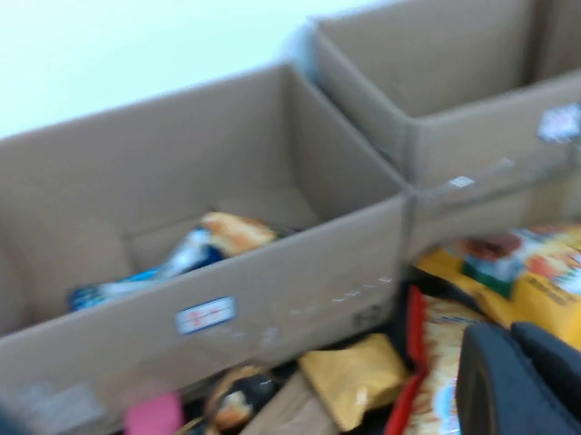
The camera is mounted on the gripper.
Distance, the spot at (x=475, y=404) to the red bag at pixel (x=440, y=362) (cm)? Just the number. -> 29.9
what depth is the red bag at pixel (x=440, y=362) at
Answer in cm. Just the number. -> 38.4
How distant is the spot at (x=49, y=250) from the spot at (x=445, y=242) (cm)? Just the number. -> 35.6
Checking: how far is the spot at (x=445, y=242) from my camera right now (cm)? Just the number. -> 44.3
